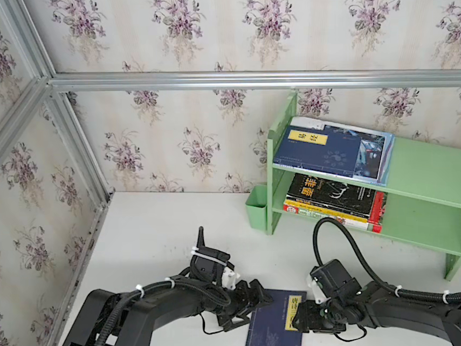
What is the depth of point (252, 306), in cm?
85.2
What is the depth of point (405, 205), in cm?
104.1
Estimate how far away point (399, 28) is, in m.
0.936
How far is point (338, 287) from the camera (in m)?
0.756
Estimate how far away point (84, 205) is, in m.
1.165
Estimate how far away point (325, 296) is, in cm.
79.7
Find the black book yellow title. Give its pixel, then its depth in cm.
(319, 191), 99.7 cm
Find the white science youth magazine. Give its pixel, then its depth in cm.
(373, 155), 93.8 cm
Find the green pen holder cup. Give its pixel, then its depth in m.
(256, 208), 1.077 m
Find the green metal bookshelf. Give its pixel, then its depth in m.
(429, 195), 0.852 m
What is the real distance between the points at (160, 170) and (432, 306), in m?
0.933
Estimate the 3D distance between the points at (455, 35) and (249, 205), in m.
0.657
